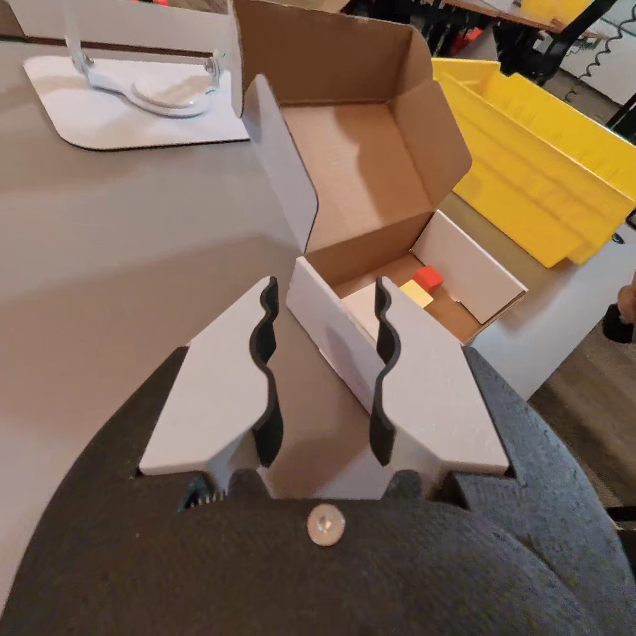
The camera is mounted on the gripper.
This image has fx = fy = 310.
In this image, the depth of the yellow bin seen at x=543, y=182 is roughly 32.4 centimeters.
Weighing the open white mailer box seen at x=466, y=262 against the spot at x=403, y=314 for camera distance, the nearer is the spot at x=403, y=314.
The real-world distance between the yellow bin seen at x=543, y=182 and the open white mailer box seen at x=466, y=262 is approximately 15.9 centimeters.
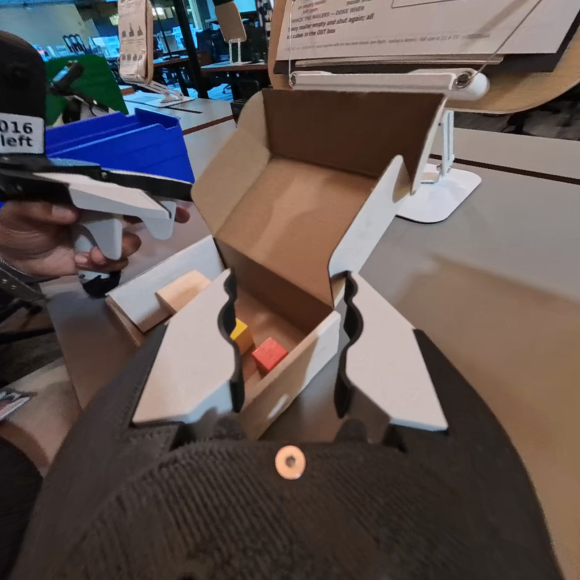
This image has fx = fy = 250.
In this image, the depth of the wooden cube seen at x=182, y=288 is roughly 21.5 centimeters.
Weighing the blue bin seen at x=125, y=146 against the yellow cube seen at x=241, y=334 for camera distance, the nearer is the yellow cube.
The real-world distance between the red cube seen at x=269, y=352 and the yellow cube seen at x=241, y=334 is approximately 2.8 centimeters.
